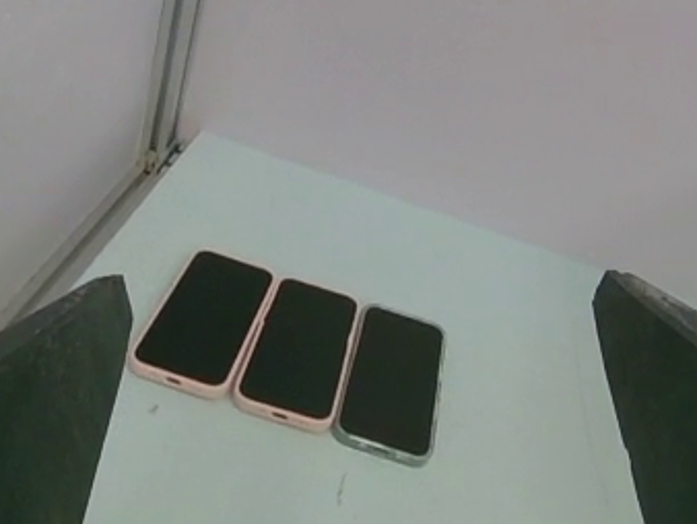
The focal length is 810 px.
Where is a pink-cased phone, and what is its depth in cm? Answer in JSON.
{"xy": [312, 423], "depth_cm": 57.6}
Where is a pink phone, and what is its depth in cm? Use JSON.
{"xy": [293, 372], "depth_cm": 61.0}
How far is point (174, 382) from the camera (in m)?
0.58
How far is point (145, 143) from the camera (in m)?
0.86
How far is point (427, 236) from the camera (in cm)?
83.3
